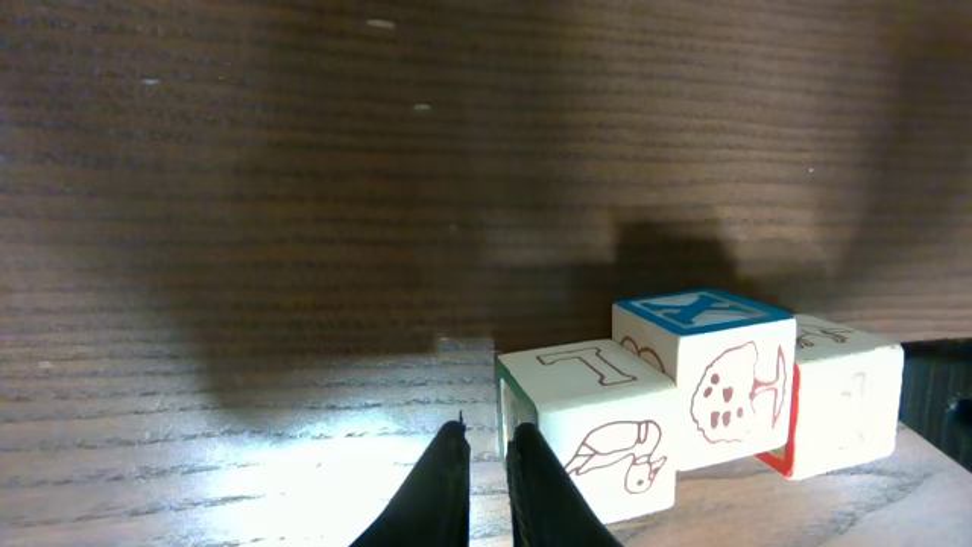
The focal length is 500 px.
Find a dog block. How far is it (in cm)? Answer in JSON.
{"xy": [846, 398], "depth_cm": 10.7}
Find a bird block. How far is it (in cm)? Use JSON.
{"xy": [585, 433], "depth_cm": 9.2}
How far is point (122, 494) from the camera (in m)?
0.10
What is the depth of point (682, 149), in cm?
12.2
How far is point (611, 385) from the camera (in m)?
0.10
